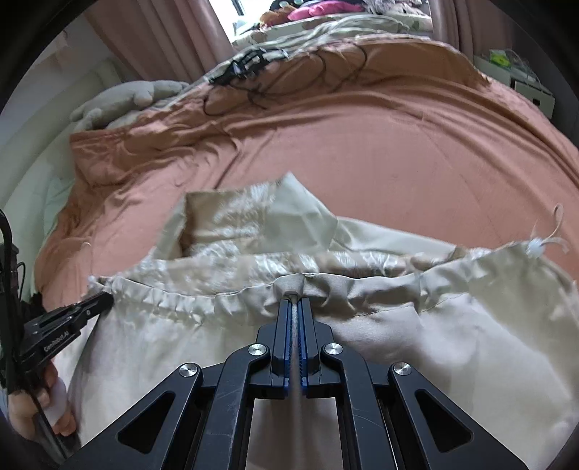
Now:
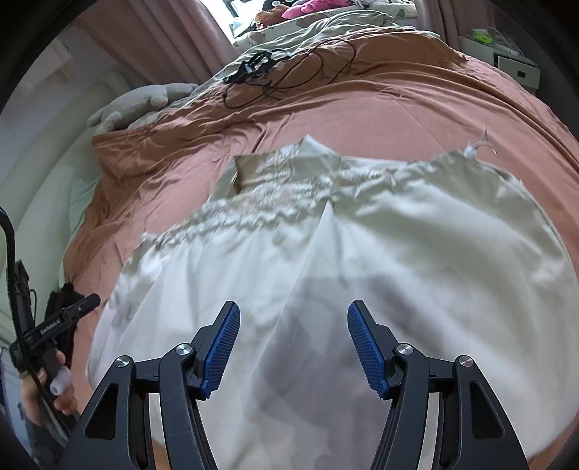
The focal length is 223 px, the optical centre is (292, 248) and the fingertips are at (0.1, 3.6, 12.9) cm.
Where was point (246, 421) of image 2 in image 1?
out of view
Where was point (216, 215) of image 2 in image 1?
[153, 284]
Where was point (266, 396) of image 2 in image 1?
out of view
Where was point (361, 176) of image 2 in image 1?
[369, 267]
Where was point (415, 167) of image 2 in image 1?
[456, 267]
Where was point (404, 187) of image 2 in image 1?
[437, 301]
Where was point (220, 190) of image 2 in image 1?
[164, 243]
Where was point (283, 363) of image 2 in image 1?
out of view
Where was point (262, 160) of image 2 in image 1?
[224, 202]
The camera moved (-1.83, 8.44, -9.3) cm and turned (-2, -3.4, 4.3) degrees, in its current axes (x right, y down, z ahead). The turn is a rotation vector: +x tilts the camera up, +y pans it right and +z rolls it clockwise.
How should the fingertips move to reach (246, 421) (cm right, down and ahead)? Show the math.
Same point in image 1: out of view, so can't triangulate
Depth ≈ 14.2 cm
Right of the camera ≈ -3.8 cm
Down from the camera ≈ 14.4 cm
From the fingertips = (right, down, depth) − fingertips = (-3.8, 14.4, 14.2) − (0.1, 3.6, 12.9) = (-3.9, 10.8, 1.3) cm
Between the fingers? no
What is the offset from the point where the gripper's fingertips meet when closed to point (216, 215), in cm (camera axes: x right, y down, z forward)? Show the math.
Same point in image 1: (153, 284)
Lens distortion: too large to triangulate
Depth ≈ 29.5 cm
Right of the camera ≈ -10.5 cm
Down from the camera ≈ -4.6 cm
From the fingertips = (right, down, depth) − fingertips = (-10.5, -4.6, 29.5) − (0.1, 3.6, 12.9) = (-10.6, -8.2, 16.6) cm
Between the fingers? no
